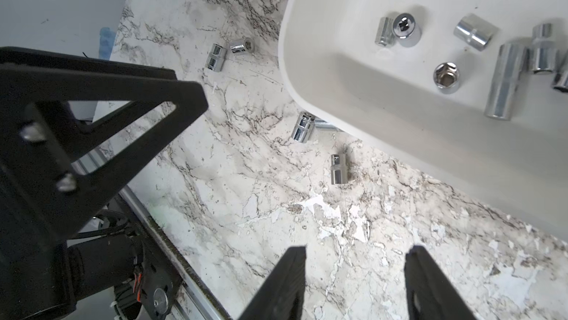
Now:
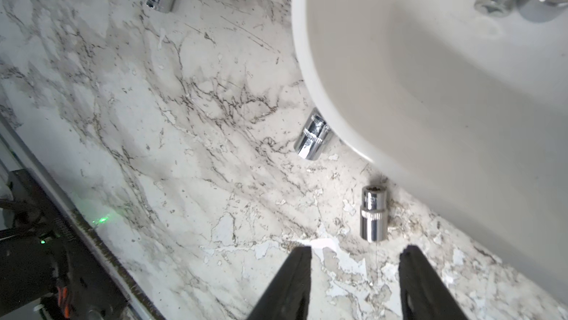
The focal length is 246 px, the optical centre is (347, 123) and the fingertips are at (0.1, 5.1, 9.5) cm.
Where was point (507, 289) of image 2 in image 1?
[421, 205]
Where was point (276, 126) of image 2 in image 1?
[282, 129]
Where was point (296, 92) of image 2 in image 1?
[293, 106]
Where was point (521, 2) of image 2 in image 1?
[396, 39]
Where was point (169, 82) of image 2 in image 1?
[218, 113]
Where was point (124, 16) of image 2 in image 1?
[192, 78]
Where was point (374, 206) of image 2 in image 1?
[336, 162]
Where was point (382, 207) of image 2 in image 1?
[342, 163]
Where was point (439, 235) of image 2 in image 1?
[379, 179]
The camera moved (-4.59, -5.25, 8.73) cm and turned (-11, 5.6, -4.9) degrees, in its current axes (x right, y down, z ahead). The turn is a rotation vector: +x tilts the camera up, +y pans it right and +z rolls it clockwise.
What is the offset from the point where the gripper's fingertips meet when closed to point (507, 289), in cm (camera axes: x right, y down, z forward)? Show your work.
Same point in image 1: (421, 205)
Lens distortion: small
With the camera's turn undone = (421, 205) rotated by (11, -5.6, 4.9) degrees = (388, 158)
Disparity in y = 158 - 289 = -131 px
Pixels from centre = 158 - 123 = 35 px
Depth = (focal length * move down - pixels from centre * move ahead) / disparity = (246 * (-5.25) - 35 * 8.73) / (-131) = (-1291.5 - 305.55) / (-131) = -1597.05 / (-131) = 12.2 cm
Right of the camera ~ 7.9 cm
Down from the camera ~ 7.7 cm
From the fingertips = (right, down, depth) - fingertips = (7.9, 7.7, 12.2) - (0.1, 5.1, 9.5) = (7.8, 2.6, 2.7) cm
Between the fingers? no
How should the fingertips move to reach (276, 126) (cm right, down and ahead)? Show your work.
Same point in image 1: (282, 129)
Lens distortion: small
With the camera's turn undone = (282, 129) rotated by (11, -5.6, 4.9) degrees = (256, 74)
Disparity in y = 74 - 126 = -52 px
Pixels from centre = 74 - 123 = -49 px
Depth = (focal length * move down - pixels from centre * move ahead) / disparity = (246 * (-5.25) - (-49) * 8.73) / (-52) = (-1291.5 - (-427.77)) / (-52) = -863.73 / (-52) = 16.6 cm
Right of the camera = (x - centre x) * depth / focal length = (276 - 347) * 16.6 / 246 = -4.8 cm
Down from the camera = (y - centre y) * depth / focal length = (126 - 123) * 16.6 / 246 = 0.2 cm
From the fingertips = (right, down, depth) - fingertips = (-4.8, 0.2, 16.6) - (0.1, 5.1, 9.5) = (-4.9, -4.9, 7.1) cm
Between the fingers? no
